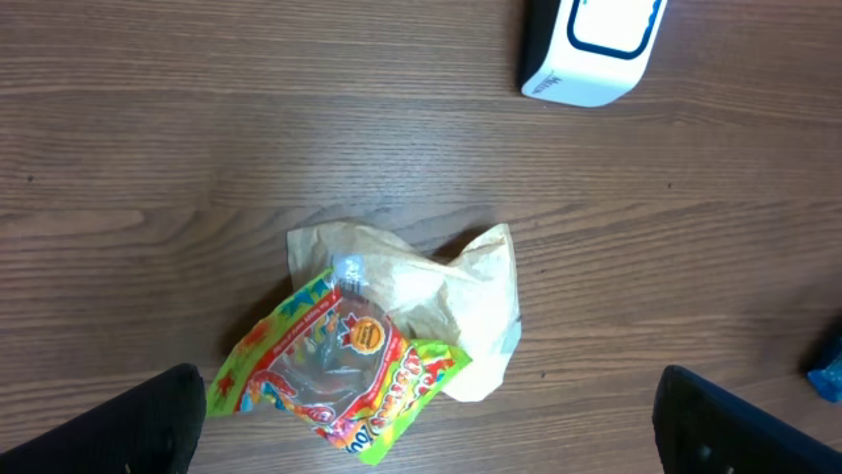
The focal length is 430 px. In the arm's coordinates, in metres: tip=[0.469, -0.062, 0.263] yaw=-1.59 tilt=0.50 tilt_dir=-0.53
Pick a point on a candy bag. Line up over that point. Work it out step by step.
Candy bag: pixel (325, 361)
Going straight down, the gripper lands at: (341, 275)
Error right in the picture: about -0.013 m
Error up in the picture: about -0.056 m
Picture right, in the arm's axes = (cos(yaw), sin(yaw)) = (cos(-1.59), sin(-1.59)) = (-0.019, -1.000)
Picture up, in the arm's axes = (-sin(yaw), cos(yaw)) = (1.000, -0.019)
Move = error right * picture right + error up * picture up = -0.013 * (-0.019, -1.000) + (-0.056) * (1.000, -0.019) = (-0.056, 0.014) m
New position = tip + move = (0.469, -0.062) + (-0.056, 0.014) = (0.413, -0.048) m
Length of the move = sqrt((-0.056)^2 + 0.014^2) = 0.058 m
Lined up to begin with (within 0.02 m)? 0.058 >= 0.02, so no
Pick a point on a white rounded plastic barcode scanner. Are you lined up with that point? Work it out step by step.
White rounded plastic barcode scanner: pixel (588, 34)
Going straight down, the gripper lands at: (341, 275)
Error right in the picture: about 0.182 m
Error up in the picture: about 0.187 m
Picture right, in the arm's axes = (cos(yaw), sin(yaw)) = (cos(-1.59), sin(-1.59)) = (-0.019, -1.000)
Picture up, in the arm's axes = (-sin(yaw), cos(yaw)) = (1.000, -0.019)
Move = error right * picture right + error up * picture up = 0.182 * (-0.019, -1.000) + 0.187 * (1.000, -0.019) = (0.184, -0.186) m
New position = tip + move = (0.469, -0.062) + (0.184, -0.186) = (0.653, -0.248) m
Length of the move = sqrt(0.184^2 + (-0.186)^2) = 0.262 m
Lined up (within 0.02 m)? 0.262 >= 0.02, so no
